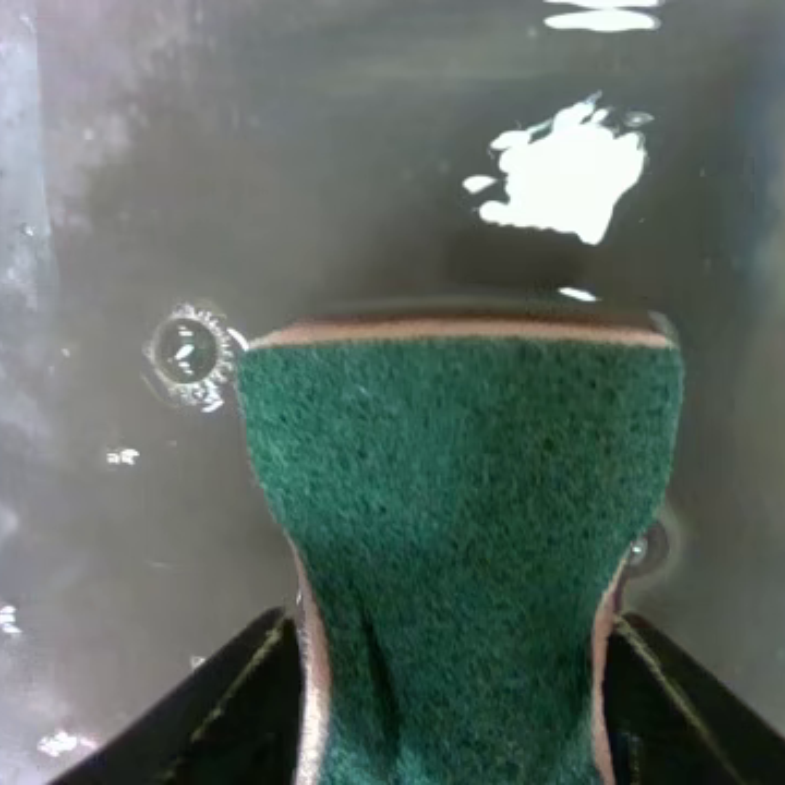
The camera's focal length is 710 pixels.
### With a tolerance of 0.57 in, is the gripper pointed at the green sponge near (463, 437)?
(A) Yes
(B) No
B

